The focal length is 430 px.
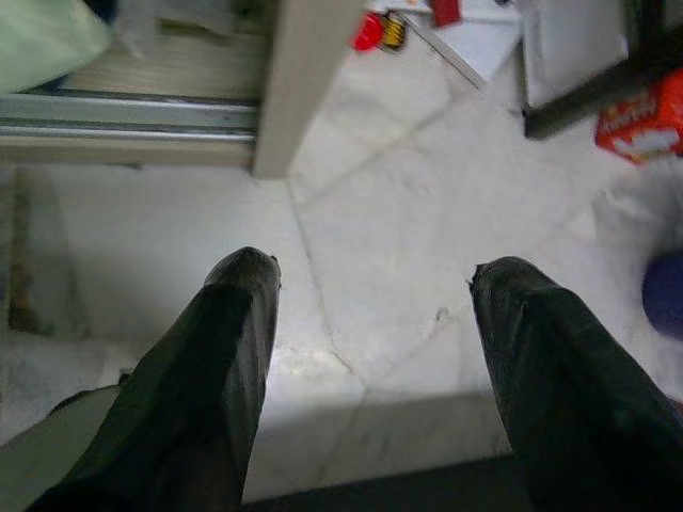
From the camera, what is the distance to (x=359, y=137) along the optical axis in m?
0.664

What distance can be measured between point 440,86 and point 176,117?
1.375 ft

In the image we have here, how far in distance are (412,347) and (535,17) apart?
0.563m

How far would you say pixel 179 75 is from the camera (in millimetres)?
493

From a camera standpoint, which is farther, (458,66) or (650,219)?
(650,219)

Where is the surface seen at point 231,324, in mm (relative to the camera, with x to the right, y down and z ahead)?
(-17, 11, 67)

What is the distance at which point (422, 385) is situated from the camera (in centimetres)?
69.0

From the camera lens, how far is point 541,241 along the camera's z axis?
0.762 m

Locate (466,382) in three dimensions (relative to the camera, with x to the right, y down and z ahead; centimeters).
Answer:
(20.6, 20.9, 71.2)

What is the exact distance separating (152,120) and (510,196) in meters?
0.564

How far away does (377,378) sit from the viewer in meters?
0.669

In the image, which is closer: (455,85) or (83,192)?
(83,192)

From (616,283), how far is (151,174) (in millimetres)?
817

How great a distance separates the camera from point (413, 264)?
2.258 ft

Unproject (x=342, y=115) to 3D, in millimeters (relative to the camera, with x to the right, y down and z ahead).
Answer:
(2, -208, 656)

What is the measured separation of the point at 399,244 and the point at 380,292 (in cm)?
8.1

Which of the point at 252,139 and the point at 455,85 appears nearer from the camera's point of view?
the point at 252,139

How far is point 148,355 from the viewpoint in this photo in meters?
0.064

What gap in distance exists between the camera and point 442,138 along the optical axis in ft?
2.306

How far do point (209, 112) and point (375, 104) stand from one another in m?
0.271

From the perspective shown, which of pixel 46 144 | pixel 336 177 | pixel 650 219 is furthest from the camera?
pixel 650 219

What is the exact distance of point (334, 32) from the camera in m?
0.234

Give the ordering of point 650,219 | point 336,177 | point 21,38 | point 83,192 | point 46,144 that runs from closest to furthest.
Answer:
1. point 21,38
2. point 46,144
3. point 83,192
4. point 336,177
5. point 650,219
